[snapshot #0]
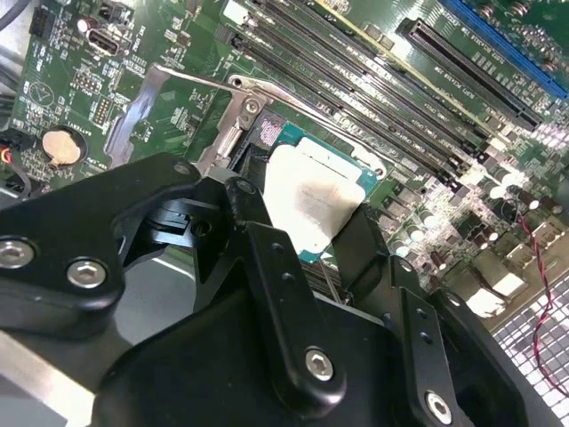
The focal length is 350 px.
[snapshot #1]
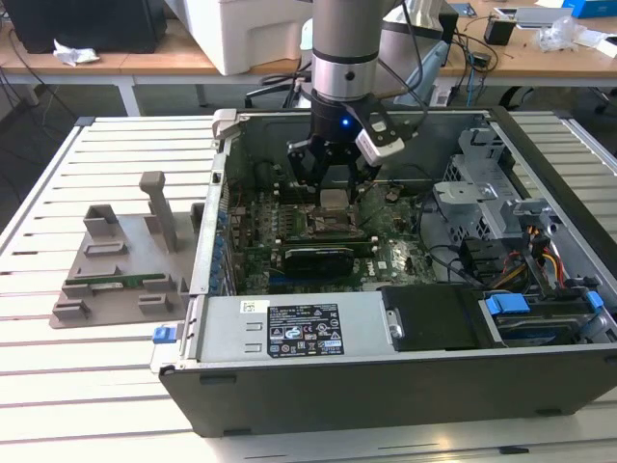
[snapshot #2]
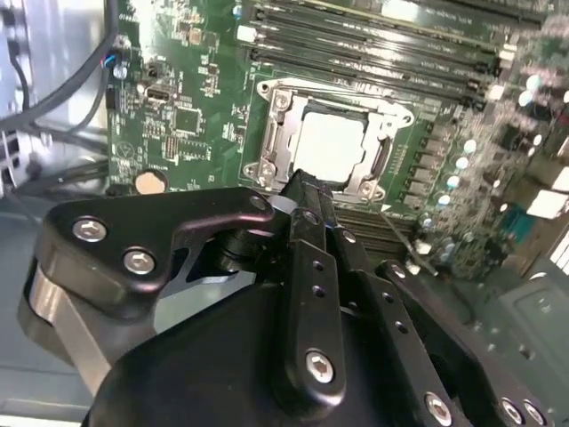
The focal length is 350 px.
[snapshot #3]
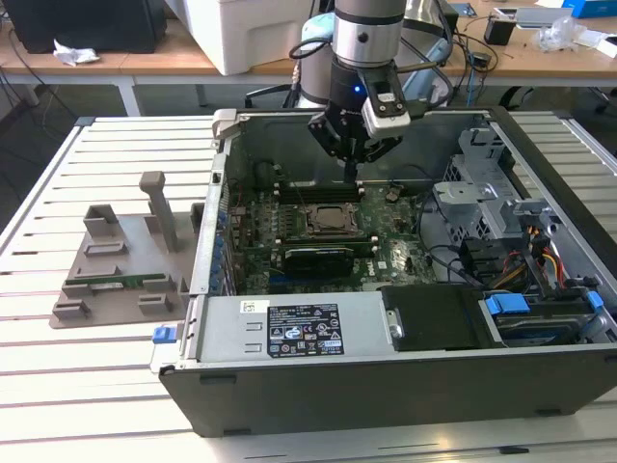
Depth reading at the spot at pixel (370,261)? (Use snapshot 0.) 0.131 meters
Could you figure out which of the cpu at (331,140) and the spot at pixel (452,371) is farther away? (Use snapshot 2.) the cpu at (331,140)
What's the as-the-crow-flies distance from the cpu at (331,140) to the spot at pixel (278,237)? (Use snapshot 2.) 0.129 meters
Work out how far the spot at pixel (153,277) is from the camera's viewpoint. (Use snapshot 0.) 0.214 meters
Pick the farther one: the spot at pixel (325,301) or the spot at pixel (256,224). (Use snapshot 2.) the spot at pixel (256,224)
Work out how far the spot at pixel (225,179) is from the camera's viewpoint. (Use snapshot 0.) 0.125 meters
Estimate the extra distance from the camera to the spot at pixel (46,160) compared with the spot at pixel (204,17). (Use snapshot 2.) 0.059 meters
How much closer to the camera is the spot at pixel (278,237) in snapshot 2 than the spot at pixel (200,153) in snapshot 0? 0.083 meters
